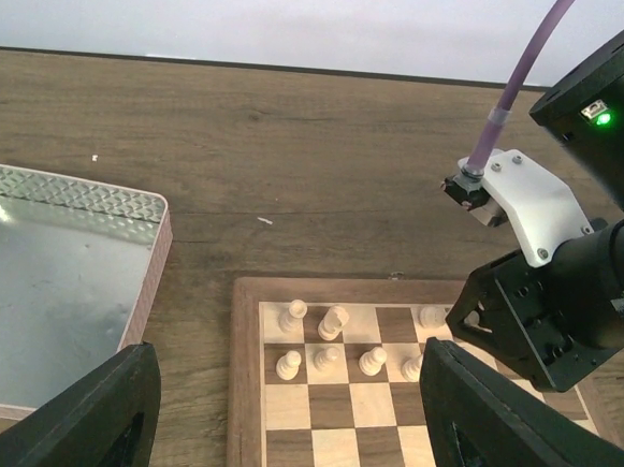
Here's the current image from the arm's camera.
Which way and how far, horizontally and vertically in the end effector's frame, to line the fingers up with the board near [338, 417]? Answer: right 3.4 centimeters / down 17.8 centimeters
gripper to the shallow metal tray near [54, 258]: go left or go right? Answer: left
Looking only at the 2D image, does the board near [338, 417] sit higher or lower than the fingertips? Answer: lower
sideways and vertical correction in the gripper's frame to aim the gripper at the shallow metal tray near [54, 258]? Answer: left 19.7 centimeters / down 10.9 centimeters
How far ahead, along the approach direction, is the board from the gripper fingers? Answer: roughly 13.2 centimeters
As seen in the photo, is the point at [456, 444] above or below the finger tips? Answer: below
